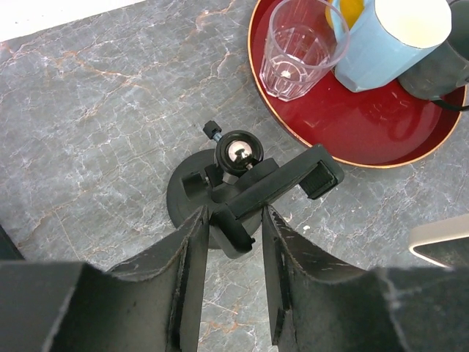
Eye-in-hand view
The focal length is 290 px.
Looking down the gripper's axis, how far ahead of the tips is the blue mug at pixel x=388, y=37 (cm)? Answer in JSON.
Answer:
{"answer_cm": 19.5}
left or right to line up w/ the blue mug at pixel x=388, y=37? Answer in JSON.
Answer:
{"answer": "right"}
